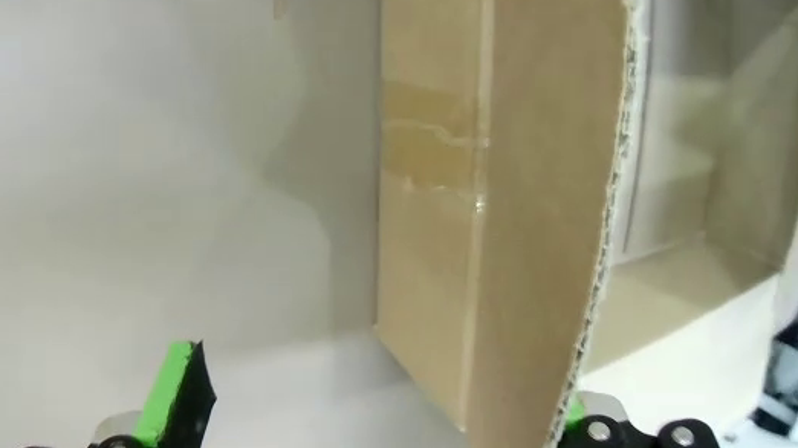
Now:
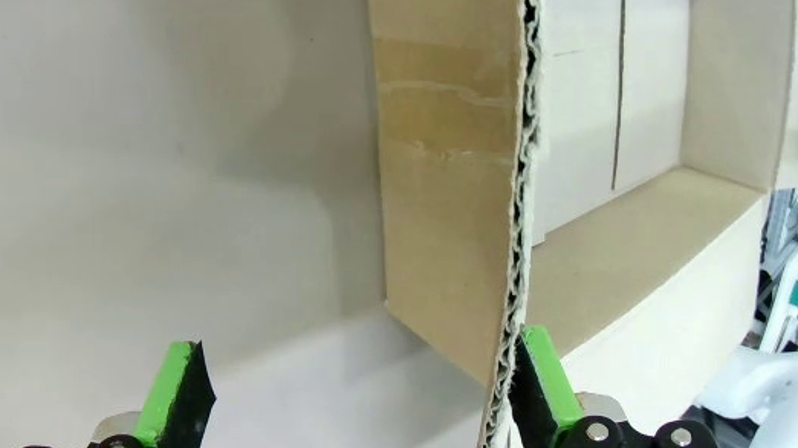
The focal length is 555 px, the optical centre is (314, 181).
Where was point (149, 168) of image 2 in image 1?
[167, 172]
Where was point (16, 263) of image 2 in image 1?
[42, 236]
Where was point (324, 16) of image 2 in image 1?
[339, 56]
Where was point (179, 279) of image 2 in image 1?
[183, 273]
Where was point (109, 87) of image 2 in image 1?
[140, 97]
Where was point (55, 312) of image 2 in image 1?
[70, 284]
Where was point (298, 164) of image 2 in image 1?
[303, 186]
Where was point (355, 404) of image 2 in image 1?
[337, 421]
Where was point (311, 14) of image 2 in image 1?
[327, 53]
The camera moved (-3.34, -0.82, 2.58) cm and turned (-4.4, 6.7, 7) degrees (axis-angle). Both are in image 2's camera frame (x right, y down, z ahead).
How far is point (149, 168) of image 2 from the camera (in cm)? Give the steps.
Same point in image 1: (167, 172)
Lens distortion: small
Without the rotation = (167, 172) rotated by (4.4, -6.7, -7) degrees = (92, 151)
Shift in x = 92 - 149 = -57 px
Pixels from centre = 92 - 314 = -222 px
Depth = (focal length * move right - pixels from centre * move ahead) / shift = (555 * (-3.34) - (-222) * 2.58) / (-57) = (-1853.7 - (-572.76)) / (-57) = -1280.94 / (-57) = 22.5 cm
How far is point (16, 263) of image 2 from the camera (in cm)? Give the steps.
Same point in image 1: (42, 236)
Lens distortion: too large to triangulate
Depth by eye: about 21.1 cm
